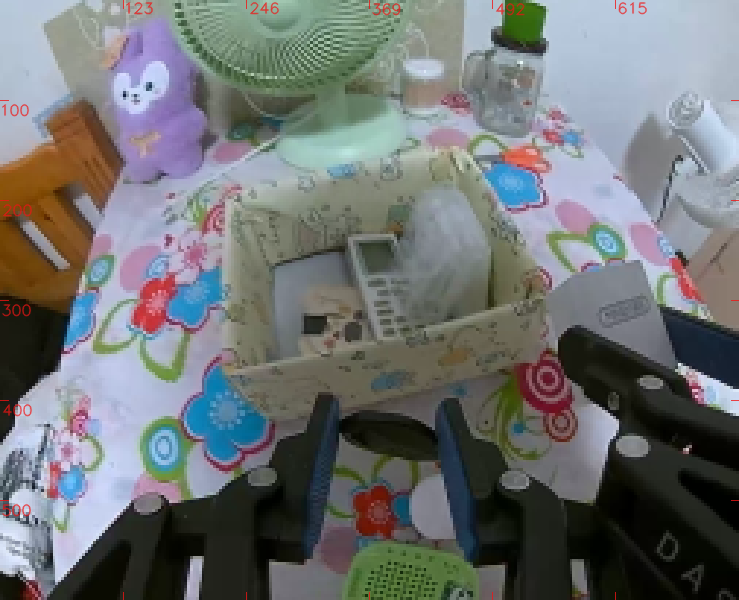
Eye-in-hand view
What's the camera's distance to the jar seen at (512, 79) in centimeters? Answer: 39
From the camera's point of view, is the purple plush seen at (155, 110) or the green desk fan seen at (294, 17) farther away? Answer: purple plush
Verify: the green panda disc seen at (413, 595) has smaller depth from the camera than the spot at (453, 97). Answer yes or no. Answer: Yes.
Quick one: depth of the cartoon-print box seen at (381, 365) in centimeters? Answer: 21
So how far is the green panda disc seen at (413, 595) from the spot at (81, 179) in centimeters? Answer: 69
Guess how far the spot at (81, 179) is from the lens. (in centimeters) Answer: 47
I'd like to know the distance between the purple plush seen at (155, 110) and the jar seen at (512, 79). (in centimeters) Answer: 44
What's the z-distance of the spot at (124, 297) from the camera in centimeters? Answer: 36
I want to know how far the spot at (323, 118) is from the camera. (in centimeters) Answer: 44
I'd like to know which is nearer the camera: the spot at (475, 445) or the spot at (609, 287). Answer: spot at (475, 445)
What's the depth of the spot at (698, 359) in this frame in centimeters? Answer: 10
